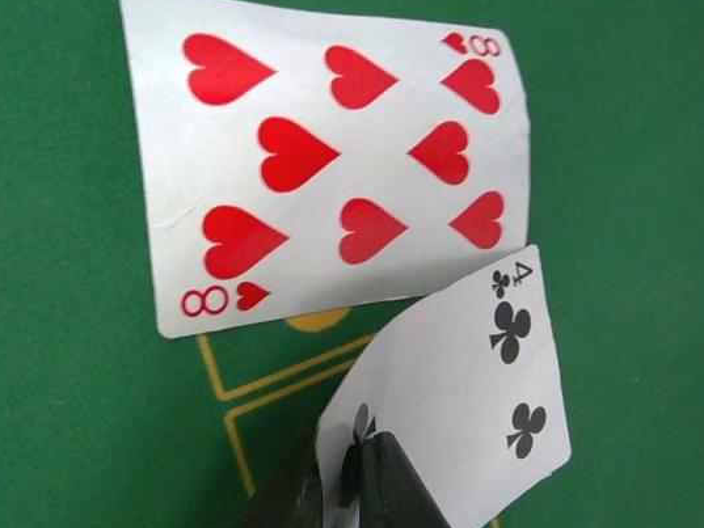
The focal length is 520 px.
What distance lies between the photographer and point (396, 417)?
0.345ft

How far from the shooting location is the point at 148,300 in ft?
0.296

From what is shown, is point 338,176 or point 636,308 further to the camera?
point 636,308

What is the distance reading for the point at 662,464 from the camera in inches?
6.18

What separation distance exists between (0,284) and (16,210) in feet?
0.040

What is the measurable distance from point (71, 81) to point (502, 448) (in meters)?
0.119

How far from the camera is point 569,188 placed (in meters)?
0.135

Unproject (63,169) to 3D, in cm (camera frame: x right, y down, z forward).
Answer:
(-4.8, -1.6, 8.4)

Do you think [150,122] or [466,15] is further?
[466,15]

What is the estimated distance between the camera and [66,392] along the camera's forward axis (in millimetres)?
85

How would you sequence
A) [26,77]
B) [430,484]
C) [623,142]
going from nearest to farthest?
[26,77], [430,484], [623,142]

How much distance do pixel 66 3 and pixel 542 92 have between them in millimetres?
105

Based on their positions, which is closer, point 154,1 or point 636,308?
point 154,1

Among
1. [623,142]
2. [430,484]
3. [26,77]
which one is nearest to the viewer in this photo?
[26,77]

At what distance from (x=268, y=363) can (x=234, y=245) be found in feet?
0.081

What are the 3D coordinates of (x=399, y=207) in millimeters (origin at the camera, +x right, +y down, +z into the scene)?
(10, -11, 106)

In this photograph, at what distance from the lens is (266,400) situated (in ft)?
0.329

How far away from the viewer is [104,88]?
0.283ft

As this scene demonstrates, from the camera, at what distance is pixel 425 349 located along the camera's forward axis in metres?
0.109

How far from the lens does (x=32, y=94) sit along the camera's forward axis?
82 millimetres

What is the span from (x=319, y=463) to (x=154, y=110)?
0.212 ft

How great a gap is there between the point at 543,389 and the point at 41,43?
0.129m

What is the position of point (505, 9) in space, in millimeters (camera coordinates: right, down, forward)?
(36, -60, 124)
